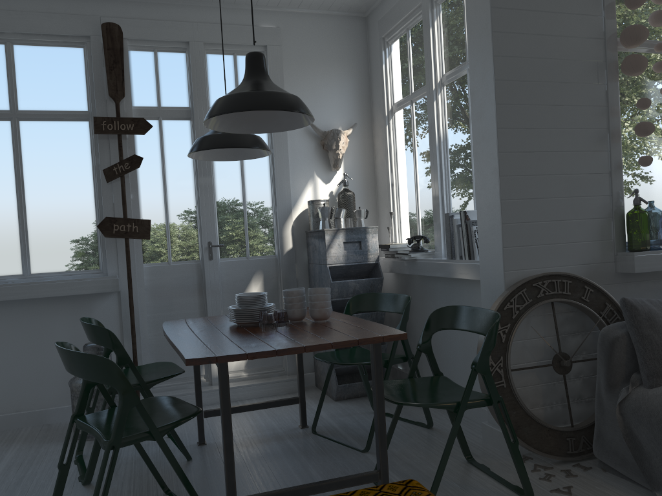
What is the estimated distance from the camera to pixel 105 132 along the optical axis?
192 inches

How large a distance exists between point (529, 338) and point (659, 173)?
158 centimetres

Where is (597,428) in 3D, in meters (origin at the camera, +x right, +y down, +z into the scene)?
(1.56, 1.00, 3.36)

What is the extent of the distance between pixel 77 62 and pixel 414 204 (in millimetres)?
3214

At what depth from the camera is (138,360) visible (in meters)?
5.12

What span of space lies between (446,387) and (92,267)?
11.1 ft

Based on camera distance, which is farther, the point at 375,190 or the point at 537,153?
the point at 375,190

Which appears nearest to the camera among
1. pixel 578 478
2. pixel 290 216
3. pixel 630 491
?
pixel 630 491

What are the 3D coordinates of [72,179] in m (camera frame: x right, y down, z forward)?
(-2.25, -0.69, 5.00)

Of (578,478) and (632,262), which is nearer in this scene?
(578,478)

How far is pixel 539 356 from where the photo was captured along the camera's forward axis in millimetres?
3662

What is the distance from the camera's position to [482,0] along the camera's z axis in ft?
11.8

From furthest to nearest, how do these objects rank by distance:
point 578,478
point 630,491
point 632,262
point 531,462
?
point 632,262 > point 531,462 > point 578,478 > point 630,491

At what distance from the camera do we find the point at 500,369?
11.2 feet

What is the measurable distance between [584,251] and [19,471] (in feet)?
13.2

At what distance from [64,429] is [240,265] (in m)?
2.03

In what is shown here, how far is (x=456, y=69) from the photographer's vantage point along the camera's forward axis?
4.37 metres

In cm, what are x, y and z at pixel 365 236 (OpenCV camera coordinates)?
(31, -20, 511)

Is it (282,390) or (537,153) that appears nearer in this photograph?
(537,153)

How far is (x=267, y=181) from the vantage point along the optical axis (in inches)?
218

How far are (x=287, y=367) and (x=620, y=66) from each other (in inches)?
147

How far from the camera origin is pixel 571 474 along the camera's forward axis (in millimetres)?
3259

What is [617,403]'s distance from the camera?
3136mm
